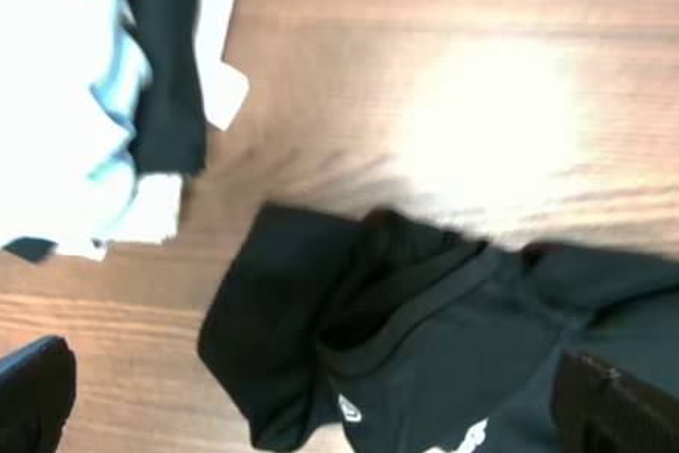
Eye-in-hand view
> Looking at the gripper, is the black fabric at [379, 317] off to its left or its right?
right
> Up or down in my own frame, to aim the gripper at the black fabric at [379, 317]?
The gripper should go down.
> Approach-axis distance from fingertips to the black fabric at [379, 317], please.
Around 19.8 cm to go.
